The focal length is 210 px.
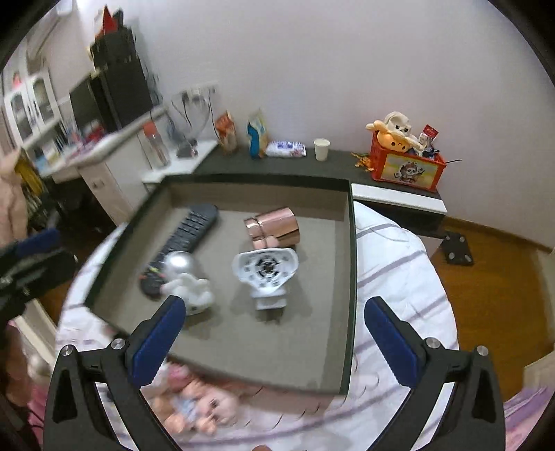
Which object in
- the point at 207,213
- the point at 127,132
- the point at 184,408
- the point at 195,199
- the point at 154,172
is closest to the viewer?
the point at 184,408

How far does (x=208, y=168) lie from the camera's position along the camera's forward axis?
0.992 meters

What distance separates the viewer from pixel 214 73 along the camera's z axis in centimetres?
80.7

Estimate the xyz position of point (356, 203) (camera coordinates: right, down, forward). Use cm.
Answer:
(12.7, -5.2, 30.6)

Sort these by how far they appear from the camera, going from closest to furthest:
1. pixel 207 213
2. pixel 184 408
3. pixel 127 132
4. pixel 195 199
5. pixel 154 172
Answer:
pixel 184 408 < pixel 207 213 < pixel 195 199 < pixel 127 132 < pixel 154 172

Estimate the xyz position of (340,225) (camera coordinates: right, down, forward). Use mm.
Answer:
(87, -17, 272)

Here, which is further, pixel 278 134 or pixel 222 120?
pixel 278 134

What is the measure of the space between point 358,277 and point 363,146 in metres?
0.965

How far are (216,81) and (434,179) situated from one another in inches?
44.75

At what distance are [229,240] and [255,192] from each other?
0.251 ft

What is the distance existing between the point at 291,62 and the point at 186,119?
66.8 cm

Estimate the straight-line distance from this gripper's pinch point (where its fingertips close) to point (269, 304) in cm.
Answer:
6.7

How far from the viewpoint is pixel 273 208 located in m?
0.297

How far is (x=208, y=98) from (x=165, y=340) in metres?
1.175

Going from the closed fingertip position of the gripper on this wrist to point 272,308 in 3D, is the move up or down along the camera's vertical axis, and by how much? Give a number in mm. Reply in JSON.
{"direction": "down", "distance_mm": 29}

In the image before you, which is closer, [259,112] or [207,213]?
[207,213]

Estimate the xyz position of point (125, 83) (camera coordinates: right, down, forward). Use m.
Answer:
(-0.751, -0.783, 0.663)

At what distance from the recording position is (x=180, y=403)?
0.385 feet

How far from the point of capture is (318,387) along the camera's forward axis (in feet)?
0.512

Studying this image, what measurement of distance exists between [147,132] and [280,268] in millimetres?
1030

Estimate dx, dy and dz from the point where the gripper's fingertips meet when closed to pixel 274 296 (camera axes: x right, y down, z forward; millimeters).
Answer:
(-1, 16, 60)

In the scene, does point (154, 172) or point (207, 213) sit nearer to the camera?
point (207, 213)

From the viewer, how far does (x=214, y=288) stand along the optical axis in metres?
0.231

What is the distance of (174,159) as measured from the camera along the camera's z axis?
1025 millimetres

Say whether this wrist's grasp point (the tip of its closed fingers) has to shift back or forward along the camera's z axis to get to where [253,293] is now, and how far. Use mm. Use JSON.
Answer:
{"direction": "forward", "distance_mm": 60}

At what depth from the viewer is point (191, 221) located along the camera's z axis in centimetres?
27.7

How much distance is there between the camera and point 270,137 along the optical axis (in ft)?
3.457
